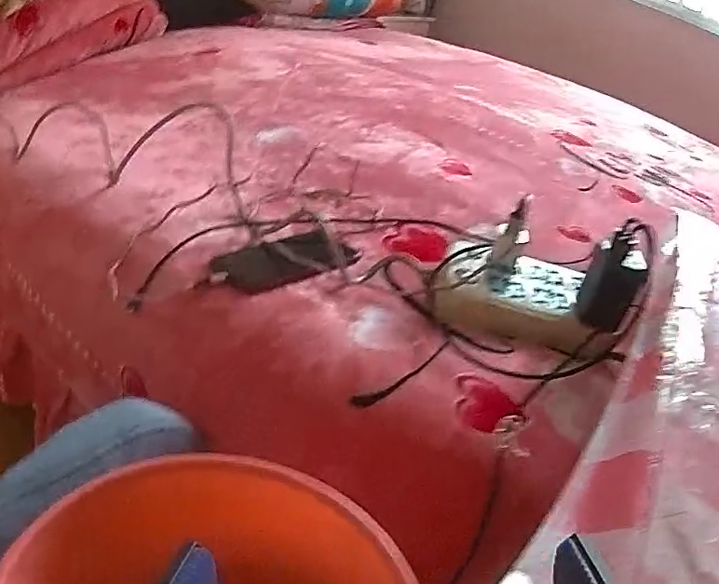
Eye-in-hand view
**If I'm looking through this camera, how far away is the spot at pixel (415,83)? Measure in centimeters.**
121.6cm

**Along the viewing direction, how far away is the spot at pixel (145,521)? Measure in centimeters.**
28.0cm

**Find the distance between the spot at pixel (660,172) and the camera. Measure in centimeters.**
99.2cm

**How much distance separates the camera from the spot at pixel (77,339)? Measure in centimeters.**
52.0cm

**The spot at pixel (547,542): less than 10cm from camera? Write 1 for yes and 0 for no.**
0

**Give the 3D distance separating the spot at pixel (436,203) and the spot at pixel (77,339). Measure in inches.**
17.3in

